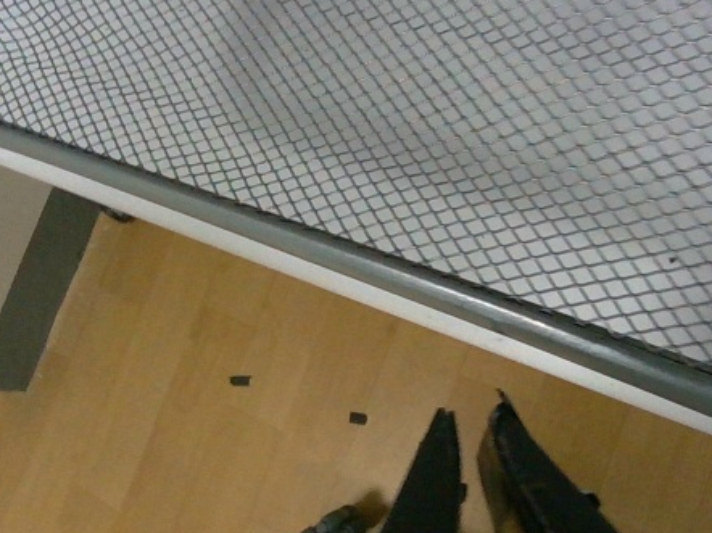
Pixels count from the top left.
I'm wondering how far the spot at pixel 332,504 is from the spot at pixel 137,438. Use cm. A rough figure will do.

39 cm

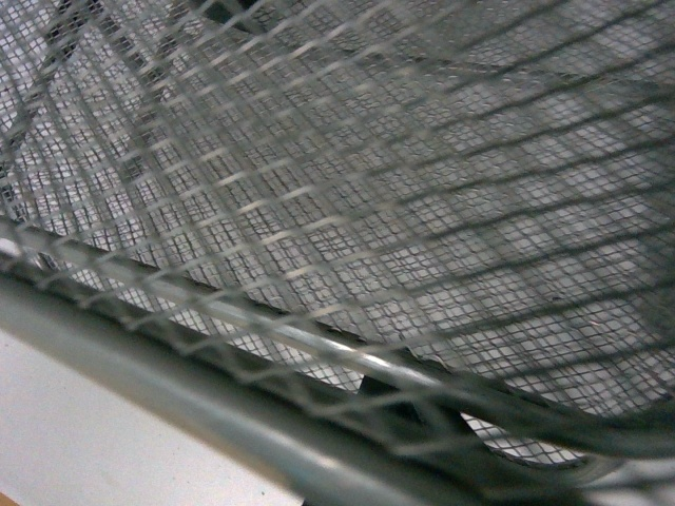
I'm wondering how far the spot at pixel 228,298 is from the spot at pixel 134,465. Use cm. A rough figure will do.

17 cm

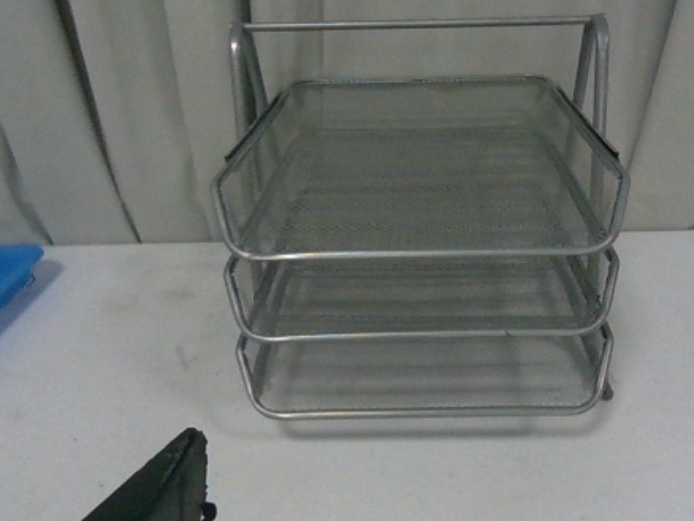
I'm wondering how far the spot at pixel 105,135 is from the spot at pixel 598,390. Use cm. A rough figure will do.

53 cm

